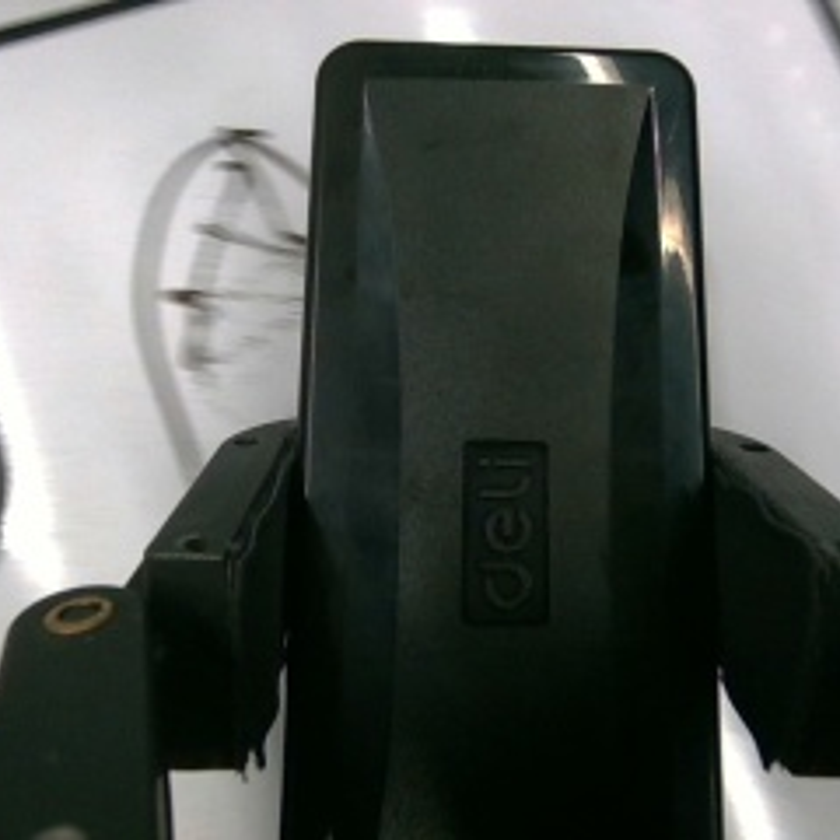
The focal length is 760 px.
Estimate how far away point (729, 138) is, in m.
0.134
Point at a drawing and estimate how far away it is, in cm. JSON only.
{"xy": [218, 264], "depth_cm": 12.0}
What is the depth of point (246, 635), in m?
0.065
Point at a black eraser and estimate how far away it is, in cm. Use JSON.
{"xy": [502, 435], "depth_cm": 7.8}
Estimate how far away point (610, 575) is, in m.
0.076
